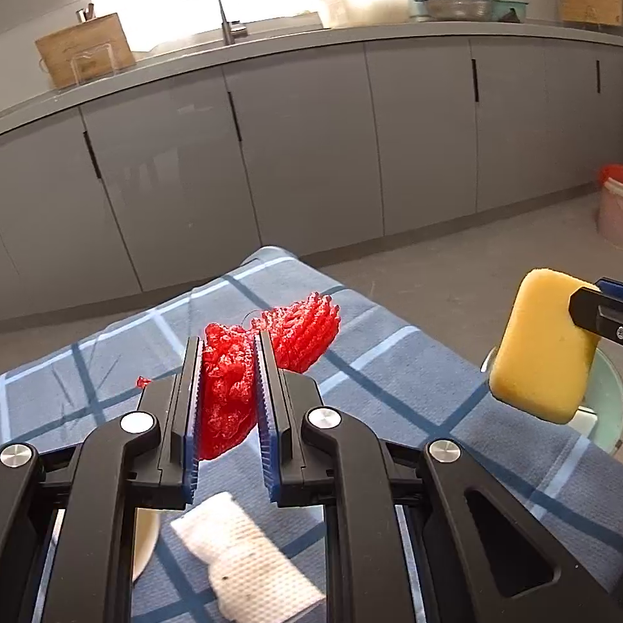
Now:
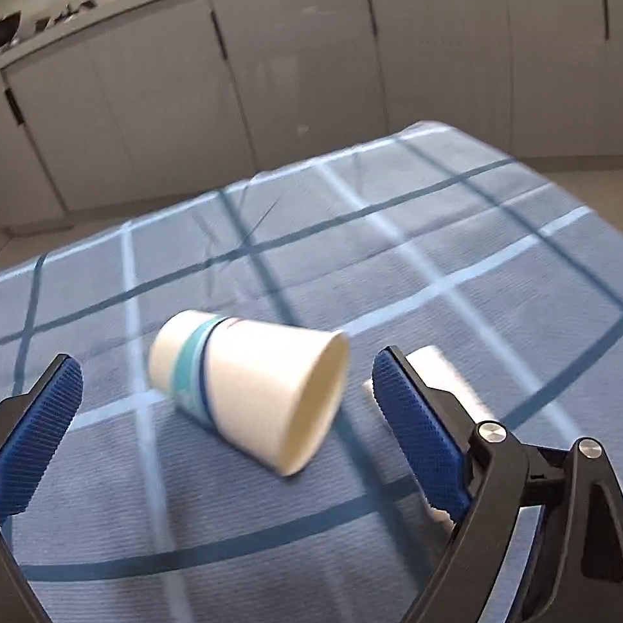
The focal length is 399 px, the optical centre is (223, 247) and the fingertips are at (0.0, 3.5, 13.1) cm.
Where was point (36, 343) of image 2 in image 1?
out of view
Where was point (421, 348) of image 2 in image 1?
[218, 493]
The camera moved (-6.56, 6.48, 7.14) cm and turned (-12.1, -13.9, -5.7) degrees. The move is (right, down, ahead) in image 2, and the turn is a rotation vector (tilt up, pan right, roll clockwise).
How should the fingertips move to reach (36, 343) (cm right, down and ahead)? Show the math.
Same point in image 1: out of view, so can't triangulate
Estimated depth ~ 30.2 cm
Right of the camera ~ -15.7 cm
Down from the camera ~ 8.0 cm
Offset = (right, down, depth) - fingertips = (-15.7, 8.0, 30.2) - (0.0, 3.5, 13.1) = (-15.7, 4.5, 17.1) cm
Between the fingers? no
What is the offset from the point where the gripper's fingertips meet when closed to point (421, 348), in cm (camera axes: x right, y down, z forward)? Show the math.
Same point in image 1: (218, 493)
Lens distortion: too large to triangulate
Estimated depth ~ 18.9 cm
Right of the camera ~ 10.6 cm
Down from the camera ~ 5.4 cm
Offset = (right, down, depth) - fingertips = (10.6, 5.4, 18.9) - (0.0, 3.5, 13.1) = (10.6, 1.9, 5.8) cm
Between the fingers? no
